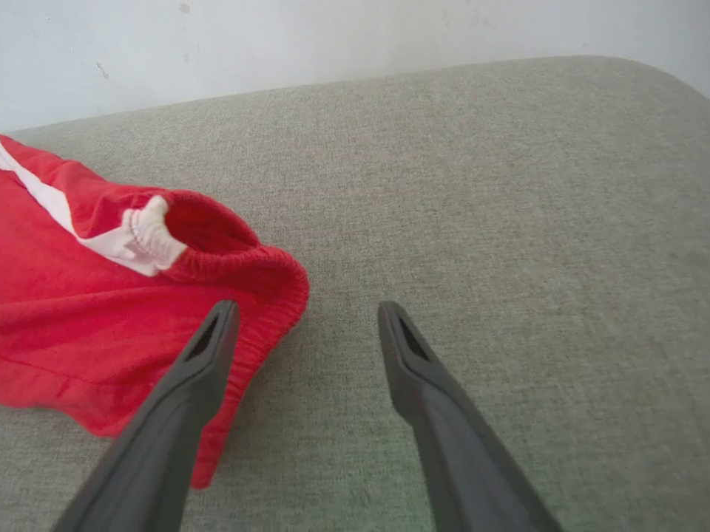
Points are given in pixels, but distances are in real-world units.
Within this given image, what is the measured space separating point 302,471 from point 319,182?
0.148 metres

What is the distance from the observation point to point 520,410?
0.135 m

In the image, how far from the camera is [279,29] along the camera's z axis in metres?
0.386

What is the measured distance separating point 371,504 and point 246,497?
41 millimetres

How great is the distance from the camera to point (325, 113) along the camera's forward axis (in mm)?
271

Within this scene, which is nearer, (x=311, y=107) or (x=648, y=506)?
(x=648, y=506)

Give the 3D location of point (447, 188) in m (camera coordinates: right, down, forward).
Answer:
(0.049, -0.042, 0.206)

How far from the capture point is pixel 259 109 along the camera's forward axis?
0.933 feet

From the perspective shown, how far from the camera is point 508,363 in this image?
145mm

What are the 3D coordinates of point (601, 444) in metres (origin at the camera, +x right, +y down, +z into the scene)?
(0.082, 0.059, 0.129)

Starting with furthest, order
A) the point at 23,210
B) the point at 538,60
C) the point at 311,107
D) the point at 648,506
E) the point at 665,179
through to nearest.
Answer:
the point at 538,60, the point at 311,107, the point at 665,179, the point at 23,210, the point at 648,506

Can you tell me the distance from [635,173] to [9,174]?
37.4 centimetres

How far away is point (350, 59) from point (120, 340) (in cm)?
40.3

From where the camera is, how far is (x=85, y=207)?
5.38 inches

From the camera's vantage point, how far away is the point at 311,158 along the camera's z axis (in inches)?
8.97

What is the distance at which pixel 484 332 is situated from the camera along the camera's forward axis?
152 mm

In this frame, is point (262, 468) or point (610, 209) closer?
point (262, 468)
